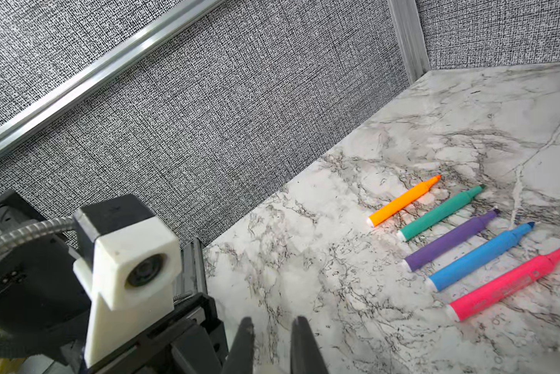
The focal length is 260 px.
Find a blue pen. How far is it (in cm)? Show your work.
Position in the image: (506, 240)
Endpoints: (428, 287), (534, 224)
Size in pixels = sqrt((534 - 428)**2 + (287 - 224)**2) = 123 px
True size ~ 12.1 cm
Depth = focal length * true size / size in pixels = 260 * 12.1 / 123 = 25.6 cm
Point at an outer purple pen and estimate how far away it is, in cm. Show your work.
Position in the image: (478, 222)
Endpoints: (407, 266), (498, 210)
Size in pixels = sqrt((498 - 407)**2 + (266 - 210)**2) = 107 px
True size ~ 11.7 cm
Depth = focal length * true size / size in pixels = 260 * 11.7 / 107 = 28.4 cm
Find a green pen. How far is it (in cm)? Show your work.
Position in the image: (460, 200)
Endpoints: (400, 237), (484, 185)
Size in pixels = sqrt((484 - 400)**2 + (237 - 185)**2) = 99 px
True size ~ 12.2 cm
Depth = focal length * true size / size in pixels = 260 * 12.2 / 99 = 32.0 cm
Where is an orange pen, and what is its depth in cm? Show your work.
Position in the image: (419, 190)
Endpoints: (368, 224), (440, 176)
Size in pixels = sqrt((440 - 368)**2 + (224 - 176)**2) = 87 px
True size ~ 12.3 cm
Depth = focal length * true size / size in pixels = 260 * 12.3 / 87 = 36.8 cm
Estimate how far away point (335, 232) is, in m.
0.415
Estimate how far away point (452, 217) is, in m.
0.326
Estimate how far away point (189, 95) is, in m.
0.558
